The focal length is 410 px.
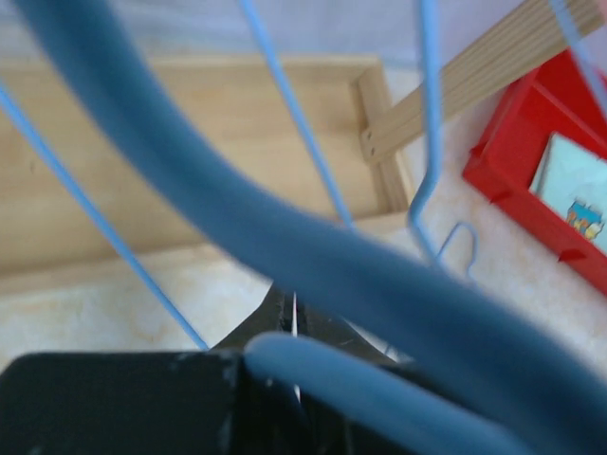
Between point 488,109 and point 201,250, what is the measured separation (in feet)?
1.676

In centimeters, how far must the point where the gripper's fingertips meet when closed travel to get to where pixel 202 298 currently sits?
34.3

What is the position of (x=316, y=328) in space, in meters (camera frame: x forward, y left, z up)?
(0.093, -0.003, -0.023)

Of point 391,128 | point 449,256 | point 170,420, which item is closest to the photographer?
point 170,420

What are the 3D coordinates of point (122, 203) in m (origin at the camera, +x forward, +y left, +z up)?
(0.456, 0.203, 0.027)

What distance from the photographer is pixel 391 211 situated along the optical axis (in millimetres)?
534

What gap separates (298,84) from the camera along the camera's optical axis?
554 mm

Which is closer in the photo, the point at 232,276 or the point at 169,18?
the point at 232,276

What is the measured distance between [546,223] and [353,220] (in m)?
0.286

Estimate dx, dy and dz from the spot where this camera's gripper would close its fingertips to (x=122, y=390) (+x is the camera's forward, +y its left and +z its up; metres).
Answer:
(-0.118, 0.012, 0.007)

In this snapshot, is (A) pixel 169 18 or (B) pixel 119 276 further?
(A) pixel 169 18

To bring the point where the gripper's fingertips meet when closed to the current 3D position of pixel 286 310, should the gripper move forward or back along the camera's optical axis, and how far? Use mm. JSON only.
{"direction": "back", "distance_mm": 46}

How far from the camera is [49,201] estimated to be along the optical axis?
43.3 centimetres

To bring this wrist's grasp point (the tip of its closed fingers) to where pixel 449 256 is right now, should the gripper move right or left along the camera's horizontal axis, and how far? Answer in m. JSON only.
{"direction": "right", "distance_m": 0.208}

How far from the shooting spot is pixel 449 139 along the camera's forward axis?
628 mm

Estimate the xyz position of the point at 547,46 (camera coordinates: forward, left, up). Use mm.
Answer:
(294, -176, 130)

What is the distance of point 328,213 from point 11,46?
42.3 centimetres

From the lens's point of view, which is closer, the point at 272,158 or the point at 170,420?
the point at 170,420

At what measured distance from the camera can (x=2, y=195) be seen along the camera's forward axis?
0.420 metres

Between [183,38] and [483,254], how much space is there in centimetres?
51.5

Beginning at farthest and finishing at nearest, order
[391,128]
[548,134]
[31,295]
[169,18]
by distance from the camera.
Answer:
1. [548,134]
2. [169,18]
3. [391,128]
4. [31,295]

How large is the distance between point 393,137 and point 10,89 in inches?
17.18

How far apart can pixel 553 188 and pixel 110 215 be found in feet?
2.099

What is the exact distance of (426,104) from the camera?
1.346 feet

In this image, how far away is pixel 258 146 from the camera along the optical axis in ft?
1.715

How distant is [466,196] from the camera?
61.4 centimetres

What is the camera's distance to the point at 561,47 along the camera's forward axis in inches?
11.50
